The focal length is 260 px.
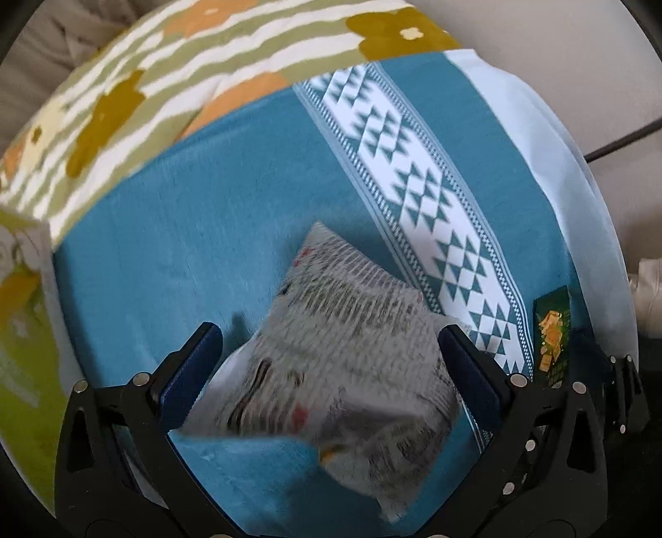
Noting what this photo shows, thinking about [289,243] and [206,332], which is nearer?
[206,332]

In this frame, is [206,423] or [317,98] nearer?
[206,423]

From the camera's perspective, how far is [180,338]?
127 mm

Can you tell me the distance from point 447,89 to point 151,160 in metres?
0.23

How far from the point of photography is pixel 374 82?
15.7 centimetres

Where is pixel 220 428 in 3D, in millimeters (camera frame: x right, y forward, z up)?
(-44, 77, -68)

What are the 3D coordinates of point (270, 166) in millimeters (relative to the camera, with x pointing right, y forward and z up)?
(-36, 145, 55)

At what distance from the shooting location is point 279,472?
0.12 meters

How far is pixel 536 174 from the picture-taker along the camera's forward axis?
15.2cm

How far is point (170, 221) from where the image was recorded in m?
0.14

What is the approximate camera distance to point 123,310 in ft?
0.41

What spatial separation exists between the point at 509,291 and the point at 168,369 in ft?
0.62

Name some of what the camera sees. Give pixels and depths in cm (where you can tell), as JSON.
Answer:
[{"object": "blue patterned cloth", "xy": [206, 206], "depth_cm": 13.9}, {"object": "white-grey snack packet", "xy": [339, 355]}, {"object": "floral striped cloth", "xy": [165, 83]}]

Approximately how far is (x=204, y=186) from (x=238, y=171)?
2.3 cm

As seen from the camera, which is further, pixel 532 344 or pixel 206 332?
pixel 532 344

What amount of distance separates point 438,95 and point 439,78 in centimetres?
2.4

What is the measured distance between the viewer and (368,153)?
0.15 metres

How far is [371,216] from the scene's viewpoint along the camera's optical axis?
0.14 metres
